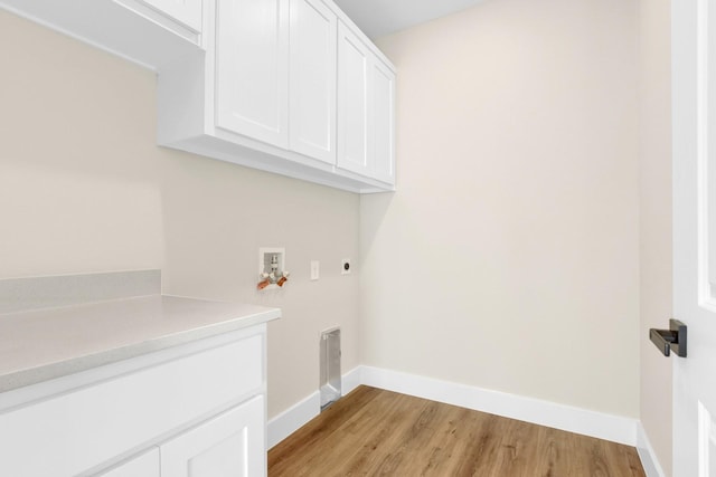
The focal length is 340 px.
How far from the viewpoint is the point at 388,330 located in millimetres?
2459

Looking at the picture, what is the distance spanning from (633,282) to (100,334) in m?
2.23

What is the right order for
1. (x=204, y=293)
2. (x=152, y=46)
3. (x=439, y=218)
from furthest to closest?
(x=439, y=218)
(x=204, y=293)
(x=152, y=46)

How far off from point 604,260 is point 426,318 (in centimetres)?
108

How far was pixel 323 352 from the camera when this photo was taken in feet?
7.09

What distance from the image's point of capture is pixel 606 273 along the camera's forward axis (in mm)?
1832

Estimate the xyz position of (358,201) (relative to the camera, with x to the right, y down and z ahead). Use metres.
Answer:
(0.00, -0.28, 2.56)

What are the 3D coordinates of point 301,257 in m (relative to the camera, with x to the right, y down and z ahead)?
(-0.33, 0.11, 1.97)

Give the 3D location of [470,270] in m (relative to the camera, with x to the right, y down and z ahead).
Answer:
(0.72, 0.21, 2.19)

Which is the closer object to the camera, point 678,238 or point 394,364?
point 678,238

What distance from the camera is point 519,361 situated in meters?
2.04

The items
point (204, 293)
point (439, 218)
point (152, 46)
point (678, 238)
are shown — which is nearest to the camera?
point (678, 238)

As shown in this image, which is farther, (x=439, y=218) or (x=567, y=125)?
(x=439, y=218)

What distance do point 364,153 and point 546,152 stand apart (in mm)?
1058

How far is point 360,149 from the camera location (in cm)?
203

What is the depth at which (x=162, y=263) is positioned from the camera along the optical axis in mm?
1312

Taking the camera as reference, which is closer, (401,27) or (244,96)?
(244,96)

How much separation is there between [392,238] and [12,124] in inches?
76.9

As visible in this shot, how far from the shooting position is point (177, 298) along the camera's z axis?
3.95ft

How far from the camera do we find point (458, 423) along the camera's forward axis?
6.48 feet

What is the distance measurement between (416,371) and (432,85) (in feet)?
6.44

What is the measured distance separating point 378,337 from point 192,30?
2.09m

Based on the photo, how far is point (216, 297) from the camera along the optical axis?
4.90ft
